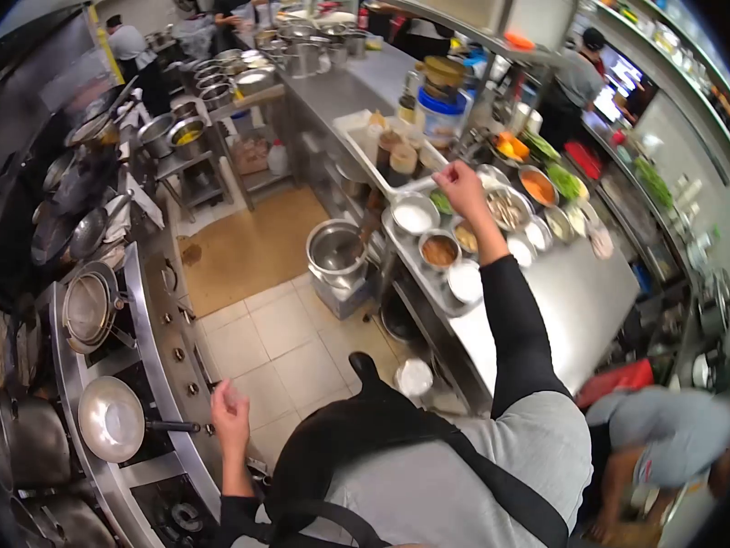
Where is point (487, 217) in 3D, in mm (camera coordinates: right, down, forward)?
(211, -96, 445)

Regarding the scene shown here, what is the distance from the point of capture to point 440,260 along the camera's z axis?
0.69 m

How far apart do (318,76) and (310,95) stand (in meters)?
0.14

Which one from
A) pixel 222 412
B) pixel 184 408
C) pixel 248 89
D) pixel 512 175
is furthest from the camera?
pixel 248 89

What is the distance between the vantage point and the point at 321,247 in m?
1.12

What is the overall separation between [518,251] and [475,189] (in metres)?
0.31

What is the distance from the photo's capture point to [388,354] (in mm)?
1486

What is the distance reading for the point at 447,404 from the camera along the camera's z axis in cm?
130.7

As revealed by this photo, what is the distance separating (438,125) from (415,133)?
0.12 m

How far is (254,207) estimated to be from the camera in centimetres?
182.2

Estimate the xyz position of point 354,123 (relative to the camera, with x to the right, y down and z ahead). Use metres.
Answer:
(-0.028, -0.474, 0.801)

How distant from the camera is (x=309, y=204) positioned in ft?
6.21

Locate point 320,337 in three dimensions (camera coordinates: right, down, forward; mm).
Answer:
(-237, 345, 1492)

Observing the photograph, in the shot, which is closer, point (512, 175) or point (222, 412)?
point (222, 412)

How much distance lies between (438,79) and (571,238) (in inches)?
25.62

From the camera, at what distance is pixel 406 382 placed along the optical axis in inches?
47.56

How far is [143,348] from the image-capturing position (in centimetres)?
68.3

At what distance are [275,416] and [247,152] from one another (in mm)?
1687

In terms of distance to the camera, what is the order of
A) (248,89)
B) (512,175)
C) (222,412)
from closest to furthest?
(222,412)
(512,175)
(248,89)

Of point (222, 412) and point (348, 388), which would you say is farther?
point (348, 388)

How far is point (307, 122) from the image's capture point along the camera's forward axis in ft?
4.39

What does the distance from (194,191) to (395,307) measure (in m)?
1.71

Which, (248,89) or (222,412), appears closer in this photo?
(222,412)
